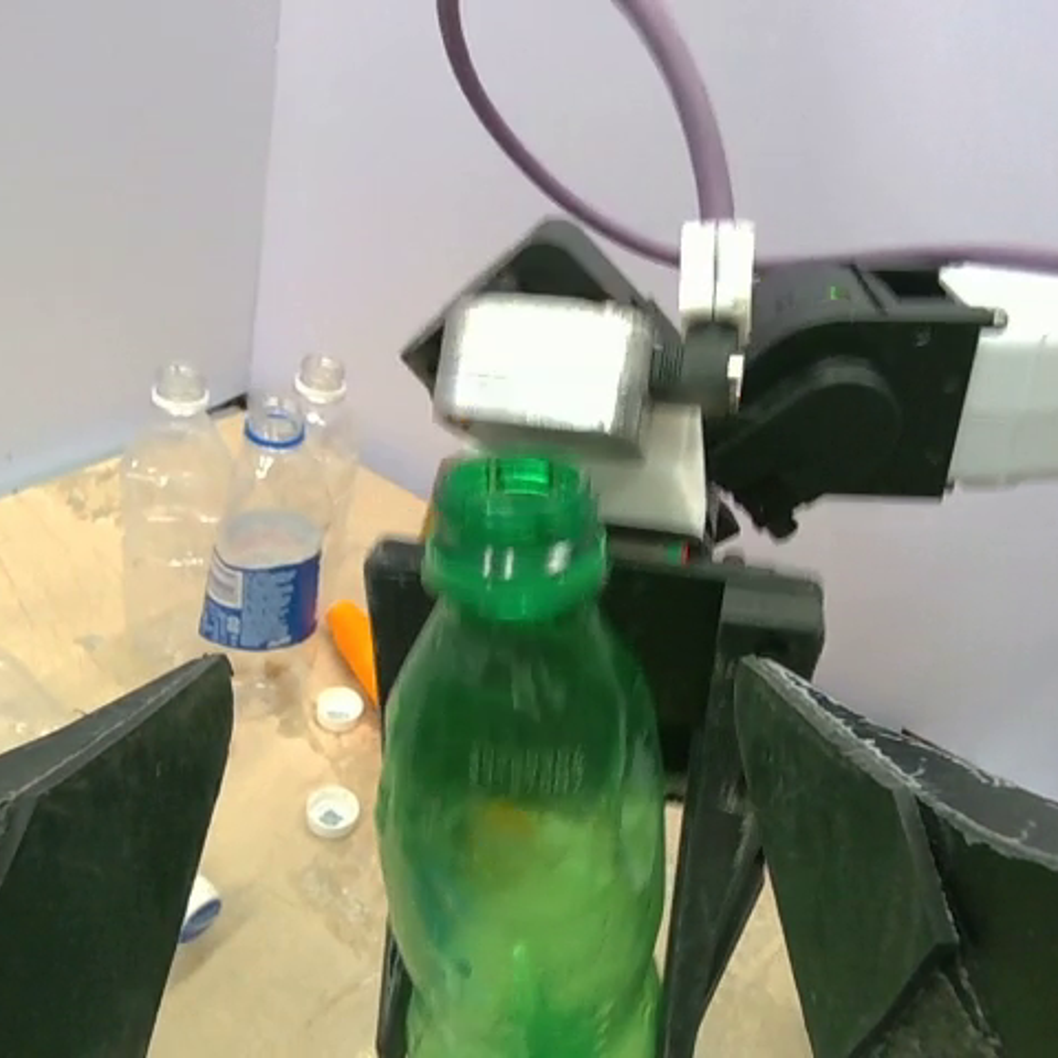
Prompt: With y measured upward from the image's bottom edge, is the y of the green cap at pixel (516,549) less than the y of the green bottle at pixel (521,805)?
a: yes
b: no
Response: b

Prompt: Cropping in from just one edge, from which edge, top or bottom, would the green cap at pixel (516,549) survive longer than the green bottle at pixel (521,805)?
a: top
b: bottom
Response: b

